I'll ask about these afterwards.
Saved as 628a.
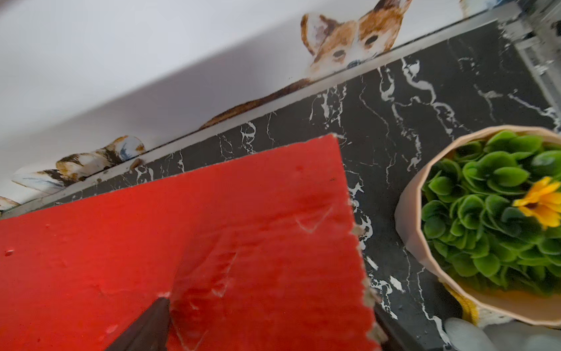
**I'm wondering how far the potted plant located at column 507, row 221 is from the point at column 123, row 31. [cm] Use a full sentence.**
distance from the point at column 123, row 31 to the potted plant located at column 507, row 221 is roughly 39.3 centimetres

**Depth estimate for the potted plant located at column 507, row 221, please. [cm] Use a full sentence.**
The camera is separated from the potted plant located at column 507, row 221 by 18.7 centimetres.

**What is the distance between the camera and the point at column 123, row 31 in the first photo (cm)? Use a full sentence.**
In camera coordinates, the point at column 123, row 31 in the first photo has a depth of 23.3 centimetres.

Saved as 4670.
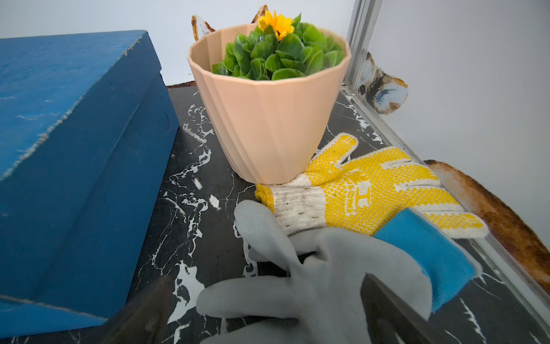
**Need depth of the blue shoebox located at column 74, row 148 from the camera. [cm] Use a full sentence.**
The blue shoebox located at column 74, row 148 sits 11.8 centimetres from the camera.

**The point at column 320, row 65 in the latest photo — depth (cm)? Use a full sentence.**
The point at column 320, row 65 in the latest photo sits 15.6 centimetres from the camera.

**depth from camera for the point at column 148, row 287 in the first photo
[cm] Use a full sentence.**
As far as I can tell, the point at column 148, row 287 in the first photo is 9.2 centimetres from the camera.

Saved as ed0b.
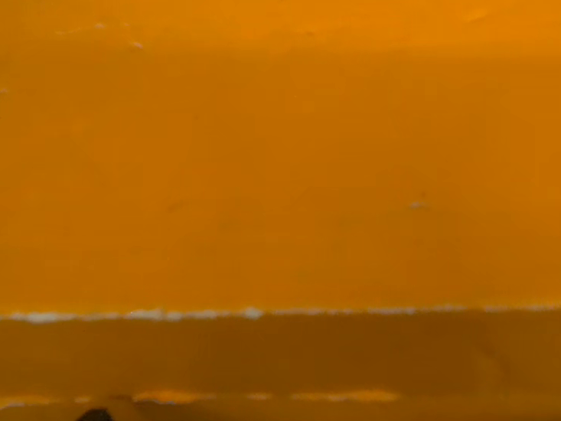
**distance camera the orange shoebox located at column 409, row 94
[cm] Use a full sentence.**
Along the camera's viewing axis, the orange shoebox located at column 409, row 94 is 8.4 centimetres out.

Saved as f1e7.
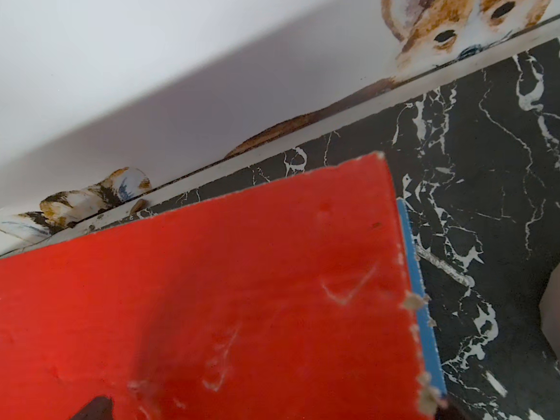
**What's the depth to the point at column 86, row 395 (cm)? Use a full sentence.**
The point at column 86, row 395 lies at roughly 11.6 centimetres from the camera.

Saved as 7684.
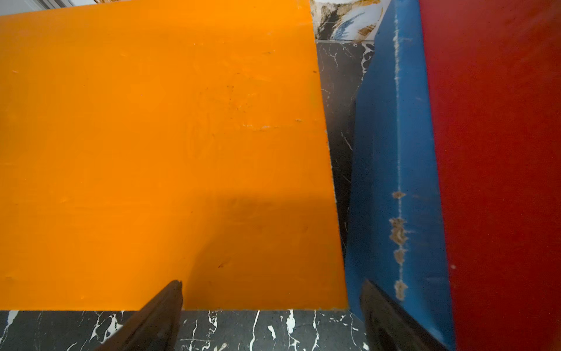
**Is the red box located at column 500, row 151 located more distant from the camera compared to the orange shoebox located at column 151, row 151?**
no

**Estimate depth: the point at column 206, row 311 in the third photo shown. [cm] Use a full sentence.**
Measured from the camera, the point at column 206, row 311 in the third photo shown is 7.1 centimetres away.

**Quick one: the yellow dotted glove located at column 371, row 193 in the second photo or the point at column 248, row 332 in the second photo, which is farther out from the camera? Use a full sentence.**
In terms of distance to the camera, between the point at column 248, row 332 in the second photo and the yellow dotted glove located at column 371, row 193 in the second photo the larger belongs to the yellow dotted glove located at column 371, row 193 in the second photo.

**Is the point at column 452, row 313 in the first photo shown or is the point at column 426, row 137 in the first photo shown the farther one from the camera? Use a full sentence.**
Of the point at column 452, row 313 in the first photo shown and the point at column 426, row 137 in the first photo shown, the one farther from the camera is the point at column 426, row 137 in the first photo shown.

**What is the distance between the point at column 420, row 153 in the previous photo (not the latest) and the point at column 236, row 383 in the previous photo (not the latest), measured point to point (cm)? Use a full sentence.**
The distance from the point at column 420, row 153 in the previous photo (not the latest) to the point at column 236, row 383 in the previous photo (not the latest) is 28.4 centimetres.

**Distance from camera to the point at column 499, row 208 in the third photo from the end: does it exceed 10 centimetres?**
no

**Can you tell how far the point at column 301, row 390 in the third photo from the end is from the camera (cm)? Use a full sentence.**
The depth at the point at column 301, row 390 in the third photo from the end is 9.1 centimetres.

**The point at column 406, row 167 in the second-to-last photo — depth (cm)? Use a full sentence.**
The point at column 406, row 167 in the second-to-last photo appears at a camera distance of 31.8 centimetres.

